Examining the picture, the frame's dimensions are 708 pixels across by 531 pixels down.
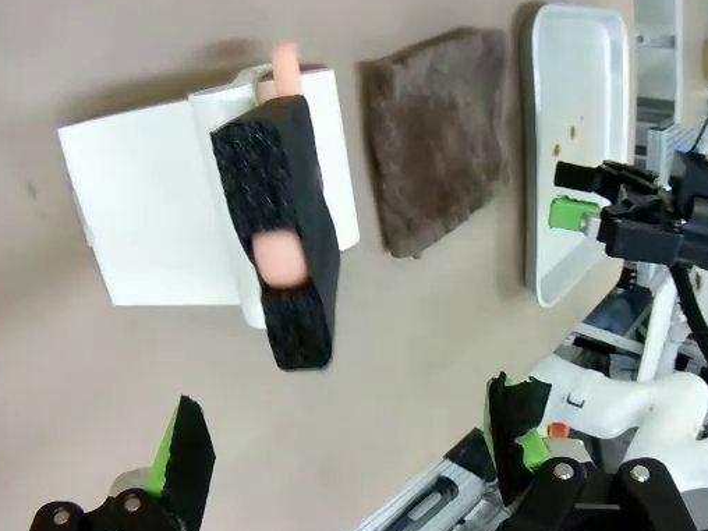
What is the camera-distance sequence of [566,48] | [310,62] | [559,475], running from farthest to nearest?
1. [566,48]
2. [310,62]
3. [559,475]

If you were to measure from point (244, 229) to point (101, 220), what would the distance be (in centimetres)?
13.7

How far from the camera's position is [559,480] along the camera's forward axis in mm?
92

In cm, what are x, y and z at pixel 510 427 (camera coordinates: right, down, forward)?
(3.9, 3.9, 11.5)

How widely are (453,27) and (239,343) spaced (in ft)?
1.026

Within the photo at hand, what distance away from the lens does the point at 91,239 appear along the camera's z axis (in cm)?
24.4

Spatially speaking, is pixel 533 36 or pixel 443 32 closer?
pixel 443 32

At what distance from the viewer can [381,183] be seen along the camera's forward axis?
0.384 meters

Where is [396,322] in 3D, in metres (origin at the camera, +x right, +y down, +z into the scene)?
(0.038, 0.050, 0.442)

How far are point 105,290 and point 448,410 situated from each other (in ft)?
1.352

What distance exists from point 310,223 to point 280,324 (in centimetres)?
3.3

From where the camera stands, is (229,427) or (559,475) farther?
(229,427)

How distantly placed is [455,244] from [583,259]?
31.9 centimetres

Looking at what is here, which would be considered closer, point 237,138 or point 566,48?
point 237,138

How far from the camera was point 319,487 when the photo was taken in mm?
433

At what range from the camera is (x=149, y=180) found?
0.222 metres

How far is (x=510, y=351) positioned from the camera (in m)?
0.626

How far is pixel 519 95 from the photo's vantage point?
0.492 meters

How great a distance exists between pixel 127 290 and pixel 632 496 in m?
0.251

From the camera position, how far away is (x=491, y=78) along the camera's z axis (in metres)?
0.415

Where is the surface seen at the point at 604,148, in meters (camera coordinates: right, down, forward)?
(0.378, -0.178, 0.684)

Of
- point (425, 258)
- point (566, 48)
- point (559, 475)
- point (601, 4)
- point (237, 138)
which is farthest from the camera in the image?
point (601, 4)

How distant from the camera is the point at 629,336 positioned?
200.1cm
